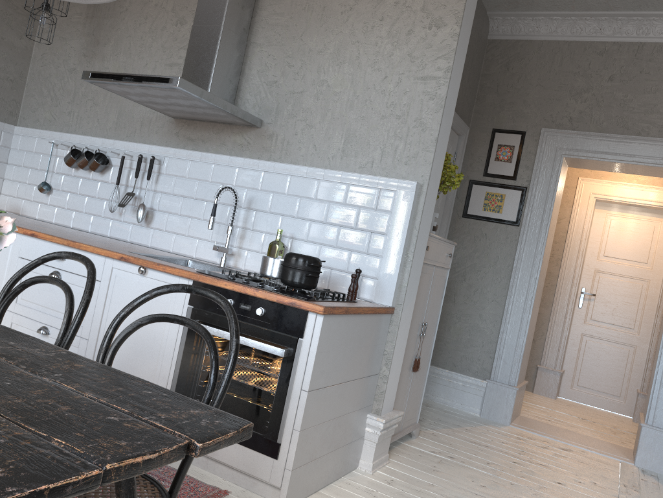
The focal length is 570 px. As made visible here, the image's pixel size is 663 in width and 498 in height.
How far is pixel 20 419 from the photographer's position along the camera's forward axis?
2.95ft

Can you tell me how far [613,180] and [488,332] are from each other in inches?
101

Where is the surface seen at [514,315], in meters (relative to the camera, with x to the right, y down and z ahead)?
(1.28, 0.54, 4.64)

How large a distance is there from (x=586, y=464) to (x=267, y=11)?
3.64 meters

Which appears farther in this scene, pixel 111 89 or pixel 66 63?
pixel 66 63

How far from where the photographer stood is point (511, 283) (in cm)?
467

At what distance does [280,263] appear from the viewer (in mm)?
2811

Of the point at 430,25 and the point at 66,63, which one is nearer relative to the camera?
the point at 430,25

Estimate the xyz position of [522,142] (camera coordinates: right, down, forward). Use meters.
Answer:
(1.38, -0.88, 4.75)

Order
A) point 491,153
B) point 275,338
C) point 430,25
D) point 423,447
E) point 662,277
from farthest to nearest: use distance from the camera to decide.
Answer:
point 662,277 > point 491,153 > point 423,447 > point 430,25 > point 275,338

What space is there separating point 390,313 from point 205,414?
1.91 meters

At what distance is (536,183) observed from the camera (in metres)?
4.66

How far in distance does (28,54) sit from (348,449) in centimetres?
391

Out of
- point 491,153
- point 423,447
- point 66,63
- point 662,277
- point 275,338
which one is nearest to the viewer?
point 275,338

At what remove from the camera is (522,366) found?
15.3 ft

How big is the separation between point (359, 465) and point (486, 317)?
214 cm

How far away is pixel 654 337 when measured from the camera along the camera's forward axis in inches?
228

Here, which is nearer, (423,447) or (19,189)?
(423,447)

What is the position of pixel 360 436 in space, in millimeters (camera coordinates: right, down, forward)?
(24, 954, 2928)

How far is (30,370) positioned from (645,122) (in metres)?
4.48

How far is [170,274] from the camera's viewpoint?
8.86 ft

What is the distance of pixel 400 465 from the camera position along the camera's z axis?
314cm

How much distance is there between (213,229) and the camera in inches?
138
